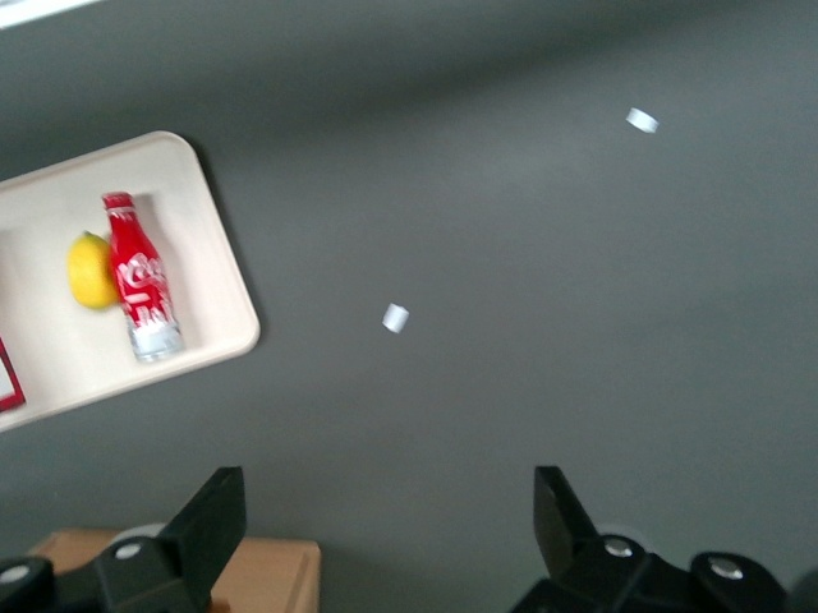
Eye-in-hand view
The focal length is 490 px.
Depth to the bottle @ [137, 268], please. The camera is 21.2 in from the bottle @ [137, 268].
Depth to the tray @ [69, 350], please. The camera is 23.2 in from the tray @ [69, 350].
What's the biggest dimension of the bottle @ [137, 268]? 7.5 in end to end.
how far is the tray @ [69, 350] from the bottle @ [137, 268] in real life It comes to 6.2 in.
